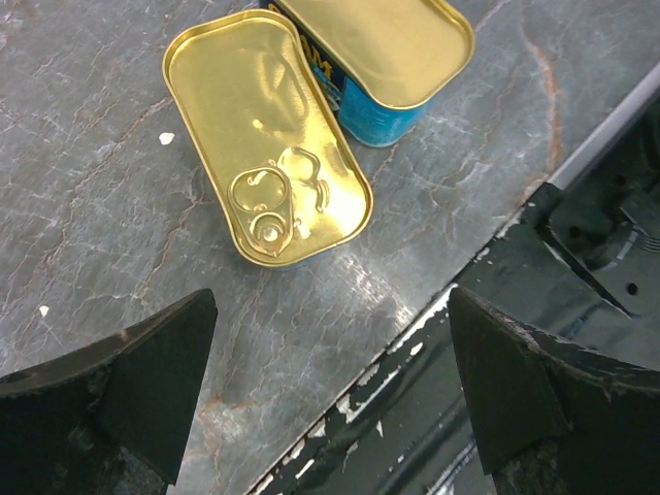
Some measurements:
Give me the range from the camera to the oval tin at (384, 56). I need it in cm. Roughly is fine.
From the lens, the oval tin at (384, 56) is about 16 centimetres away.
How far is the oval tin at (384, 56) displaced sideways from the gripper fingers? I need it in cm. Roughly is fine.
Centering the tool tip on the oval tin at (384, 56) calls for a sideways translation of 2 centimetres to the right.
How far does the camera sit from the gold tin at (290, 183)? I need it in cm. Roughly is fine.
The distance from the camera to the gold tin at (290, 183) is 15 centimetres.
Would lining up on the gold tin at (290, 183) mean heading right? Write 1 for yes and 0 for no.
0
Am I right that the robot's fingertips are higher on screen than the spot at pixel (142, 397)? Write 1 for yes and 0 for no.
1.
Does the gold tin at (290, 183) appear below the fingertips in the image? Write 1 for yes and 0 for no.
0.
